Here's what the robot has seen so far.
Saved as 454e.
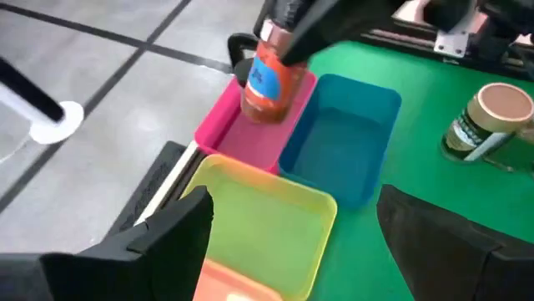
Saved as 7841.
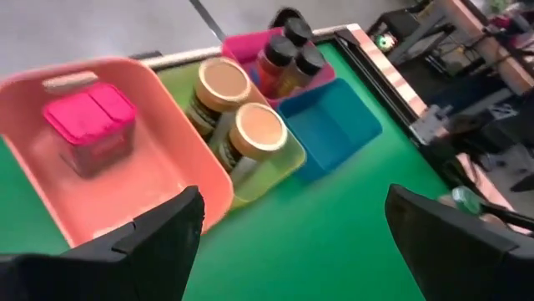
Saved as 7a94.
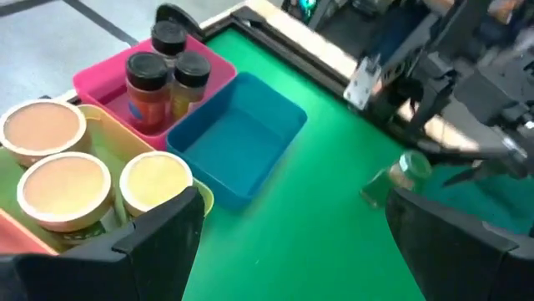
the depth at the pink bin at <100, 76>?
Roughly 33.7 centimeters from the viewpoint.

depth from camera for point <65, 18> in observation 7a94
It's 149.8 centimeters away.

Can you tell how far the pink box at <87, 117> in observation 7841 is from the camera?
24.0 centimeters from the camera.

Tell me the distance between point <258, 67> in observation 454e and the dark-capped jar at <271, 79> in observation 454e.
They're about 1.5 centimeters apart.

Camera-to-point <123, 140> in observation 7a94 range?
The depth is 31.0 centimeters.

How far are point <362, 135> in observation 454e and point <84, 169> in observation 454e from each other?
The distance is about 153.0 centimeters.

